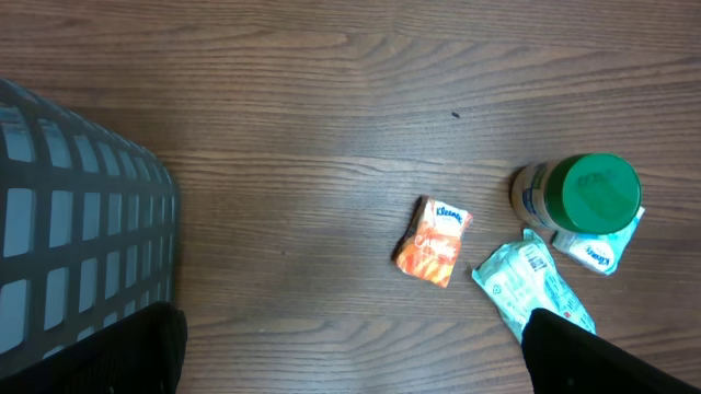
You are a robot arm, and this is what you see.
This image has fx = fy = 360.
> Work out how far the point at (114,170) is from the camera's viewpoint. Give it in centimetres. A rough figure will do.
22 centimetres
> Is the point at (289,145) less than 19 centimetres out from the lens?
no
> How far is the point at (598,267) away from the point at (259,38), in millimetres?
400 millimetres
